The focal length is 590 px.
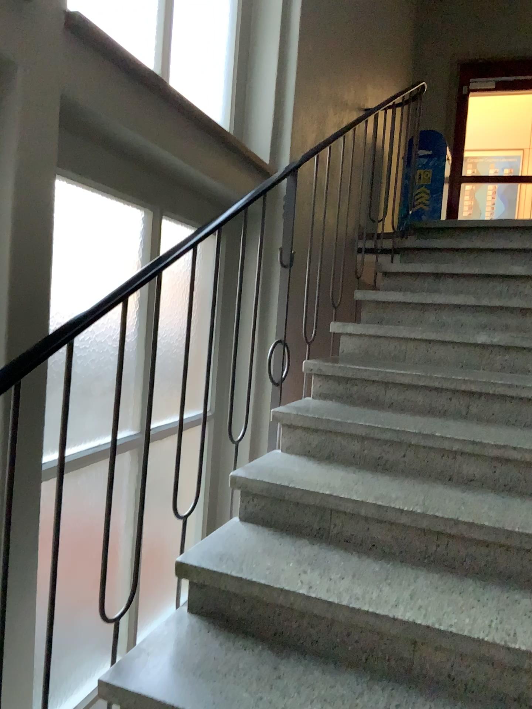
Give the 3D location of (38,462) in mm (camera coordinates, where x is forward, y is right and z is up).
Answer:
(1152, -443, -227)

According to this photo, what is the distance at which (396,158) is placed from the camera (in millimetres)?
3615

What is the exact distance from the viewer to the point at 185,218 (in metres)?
2.35

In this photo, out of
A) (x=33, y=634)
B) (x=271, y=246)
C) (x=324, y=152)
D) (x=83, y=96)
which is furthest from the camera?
(x=271, y=246)

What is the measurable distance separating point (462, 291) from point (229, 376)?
147 centimetres

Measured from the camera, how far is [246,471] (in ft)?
6.37

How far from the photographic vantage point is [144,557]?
217cm

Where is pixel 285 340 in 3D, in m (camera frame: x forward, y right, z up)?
(2.41, 0.08, 0.02)

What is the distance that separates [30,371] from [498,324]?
211cm

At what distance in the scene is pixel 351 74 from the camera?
427cm

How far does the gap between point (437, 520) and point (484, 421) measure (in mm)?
592

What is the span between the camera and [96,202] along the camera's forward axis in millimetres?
1836

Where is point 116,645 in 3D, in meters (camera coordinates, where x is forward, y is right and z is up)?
(1.78, -0.45, -0.91)

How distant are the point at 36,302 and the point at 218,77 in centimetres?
175

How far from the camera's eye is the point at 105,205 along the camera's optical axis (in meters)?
1.90

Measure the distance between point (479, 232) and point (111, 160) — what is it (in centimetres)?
233

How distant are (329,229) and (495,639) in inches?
75.6

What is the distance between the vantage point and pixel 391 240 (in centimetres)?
335

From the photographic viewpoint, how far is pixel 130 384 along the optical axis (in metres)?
1.83

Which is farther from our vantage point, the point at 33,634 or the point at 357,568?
the point at 357,568

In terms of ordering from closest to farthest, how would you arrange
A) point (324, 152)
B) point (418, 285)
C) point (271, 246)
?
point (324, 152)
point (271, 246)
point (418, 285)

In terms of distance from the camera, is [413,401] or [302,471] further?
[413,401]

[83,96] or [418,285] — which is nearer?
[83,96]
